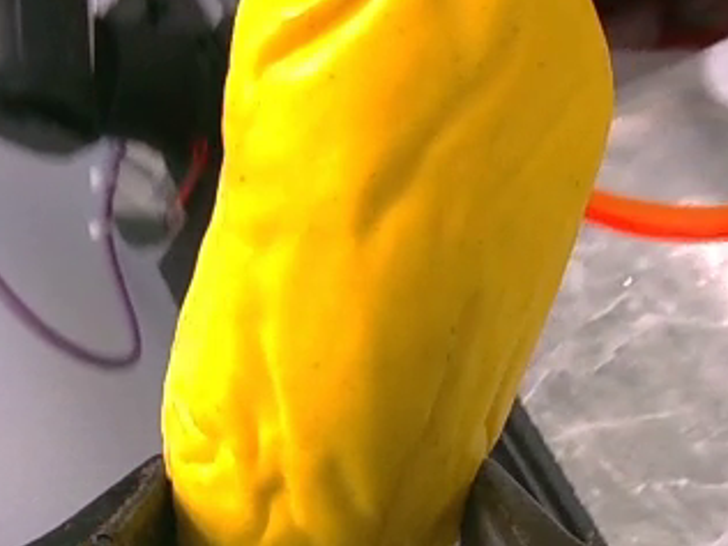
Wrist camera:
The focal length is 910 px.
Which lies at a shorter distance from the camera: the point at [590, 402] or the point at [1, 302]?
=> point at [590, 402]
Depth check: which is nearer the camera, the point at [17, 77] or the point at [201, 116]?
=> point at [17, 77]
Compare the depth of the point at [579, 521] and the point at [256, 19]. Which is farther?
=> point at [579, 521]
What distance is the point at [342, 70] from the camera at (centimetres)? Number only.
=> 9.3
Between the point at [579, 521] and the point at [342, 70], how far is it (centimetres)? Number only.
=> 28.7
